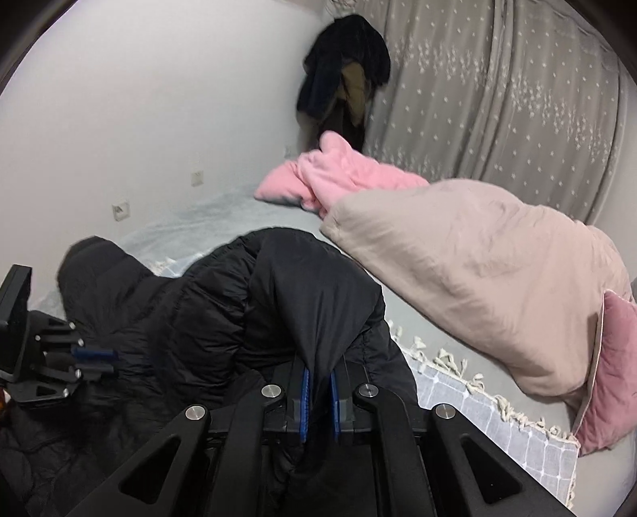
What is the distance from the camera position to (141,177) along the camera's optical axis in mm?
969

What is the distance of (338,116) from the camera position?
164.2cm

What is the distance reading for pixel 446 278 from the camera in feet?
1.47

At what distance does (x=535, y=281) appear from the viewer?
379 mm

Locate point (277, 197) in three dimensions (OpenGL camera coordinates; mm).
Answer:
(-125, 189, -740)

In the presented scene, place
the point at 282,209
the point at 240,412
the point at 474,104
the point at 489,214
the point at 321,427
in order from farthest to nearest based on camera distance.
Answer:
the point at 474,104 > the point at 282,209 > the point at 489,214 > the point at 321,427 > the point at 240,412

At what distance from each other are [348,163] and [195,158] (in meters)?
0.94

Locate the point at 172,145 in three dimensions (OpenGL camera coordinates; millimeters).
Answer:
(-763, 607, -1042)

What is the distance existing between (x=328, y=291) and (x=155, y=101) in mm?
1308

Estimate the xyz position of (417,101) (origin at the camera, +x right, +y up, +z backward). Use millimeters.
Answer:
(736, 1205, -1500)

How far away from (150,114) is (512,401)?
1636 millimetres

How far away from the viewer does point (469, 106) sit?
130.2cm

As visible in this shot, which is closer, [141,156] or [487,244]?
[487,244]

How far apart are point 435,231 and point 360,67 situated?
62.13 inches

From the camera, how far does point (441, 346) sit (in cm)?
42.9

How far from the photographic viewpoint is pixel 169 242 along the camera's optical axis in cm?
54.4

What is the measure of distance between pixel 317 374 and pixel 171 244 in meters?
0.58

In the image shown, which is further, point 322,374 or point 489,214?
point 489,214

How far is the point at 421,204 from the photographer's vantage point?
1.981 feet

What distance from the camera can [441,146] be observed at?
158.2cm

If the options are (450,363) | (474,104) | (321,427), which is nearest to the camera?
(321,427)

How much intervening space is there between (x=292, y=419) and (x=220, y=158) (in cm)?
158.8

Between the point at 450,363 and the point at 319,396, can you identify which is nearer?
the point at 319,396
